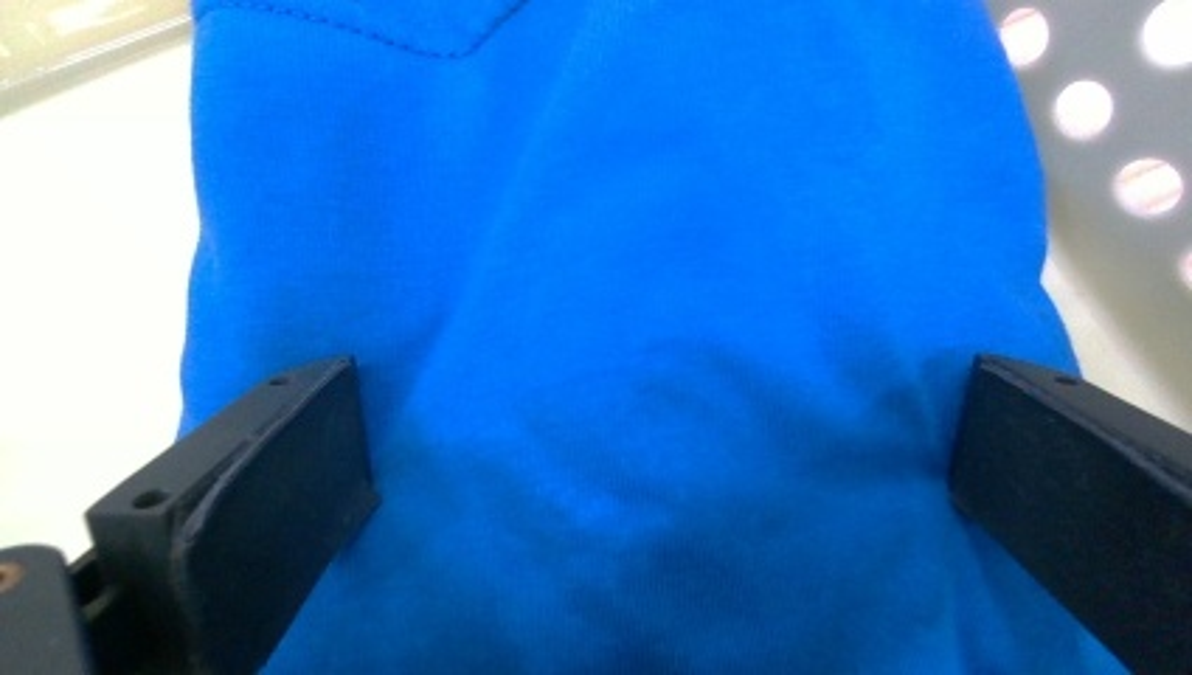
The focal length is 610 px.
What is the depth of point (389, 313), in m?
0.09
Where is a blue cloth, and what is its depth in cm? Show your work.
Position in the image: (648, 223)
Opposite edges: (189, 336), (1064, 336)
Size in pixels = 1064 - 189 = 875 px
True size ≈ 12.3 cm
Depth = focal length × true size / size in pixels = 610 × 12.3 / 875 = 8.6 cm
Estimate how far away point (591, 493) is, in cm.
8.0
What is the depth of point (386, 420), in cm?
8.4
